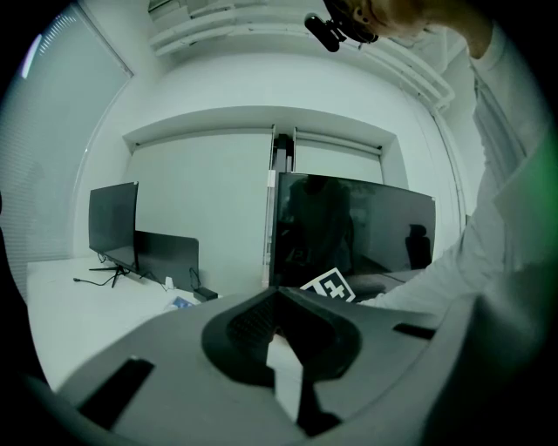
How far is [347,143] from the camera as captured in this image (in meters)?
0.794

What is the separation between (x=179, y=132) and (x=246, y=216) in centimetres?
85.8

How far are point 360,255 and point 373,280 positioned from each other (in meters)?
0.098

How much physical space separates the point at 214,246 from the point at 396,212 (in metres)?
0.830

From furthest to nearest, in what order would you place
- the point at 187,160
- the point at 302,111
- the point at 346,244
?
the point at 187,160
the point at 302,111
the point at 346,244

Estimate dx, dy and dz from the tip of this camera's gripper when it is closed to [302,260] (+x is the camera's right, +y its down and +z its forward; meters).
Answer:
(0.056, 0.044, 0.219)

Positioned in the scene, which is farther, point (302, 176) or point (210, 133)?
point (210, 133)

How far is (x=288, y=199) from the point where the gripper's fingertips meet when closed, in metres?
0.250

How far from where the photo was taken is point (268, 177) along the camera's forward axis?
0.743 m

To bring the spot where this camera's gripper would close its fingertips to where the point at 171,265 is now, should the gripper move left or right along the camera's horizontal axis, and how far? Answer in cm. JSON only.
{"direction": "left", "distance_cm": 48.6}

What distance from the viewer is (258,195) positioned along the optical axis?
2.395 feet

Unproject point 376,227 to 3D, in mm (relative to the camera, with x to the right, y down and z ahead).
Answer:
(284, 13, 327)

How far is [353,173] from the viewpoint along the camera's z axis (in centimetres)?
81.2

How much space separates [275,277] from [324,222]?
0.630ft

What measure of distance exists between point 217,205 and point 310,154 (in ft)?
2.220

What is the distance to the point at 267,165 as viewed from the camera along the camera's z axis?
74.7 cm

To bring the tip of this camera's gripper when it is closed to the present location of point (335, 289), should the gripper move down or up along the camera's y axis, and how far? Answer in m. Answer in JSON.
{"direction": "down", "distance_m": 0.054}

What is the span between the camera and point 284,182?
1.093 feet

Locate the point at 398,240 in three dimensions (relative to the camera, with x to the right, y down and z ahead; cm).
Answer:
(38.2, 5.6, 32.5)

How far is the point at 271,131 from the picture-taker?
2.516 feet

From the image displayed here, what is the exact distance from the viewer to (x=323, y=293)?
178 millimetres

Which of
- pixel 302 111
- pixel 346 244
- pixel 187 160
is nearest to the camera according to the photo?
pixel 346 244

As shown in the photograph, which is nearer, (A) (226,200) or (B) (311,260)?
(B) (311,260)

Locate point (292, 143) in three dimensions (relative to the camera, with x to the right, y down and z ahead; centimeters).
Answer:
(10.5, -55.1, 82.1)

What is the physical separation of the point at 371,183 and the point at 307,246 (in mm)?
267

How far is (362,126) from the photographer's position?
0.660 metres

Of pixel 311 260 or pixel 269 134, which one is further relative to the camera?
pixel 269 134
